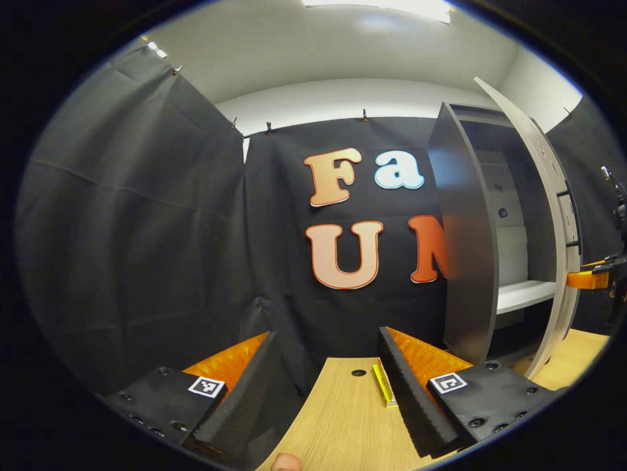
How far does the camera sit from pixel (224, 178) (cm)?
86.5 cm.
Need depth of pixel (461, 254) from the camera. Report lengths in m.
0.511 m.
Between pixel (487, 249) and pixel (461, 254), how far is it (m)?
0.174 m.
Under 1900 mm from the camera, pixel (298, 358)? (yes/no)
Yes.
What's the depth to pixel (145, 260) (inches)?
17.2 in.
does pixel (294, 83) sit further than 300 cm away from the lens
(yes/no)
No.
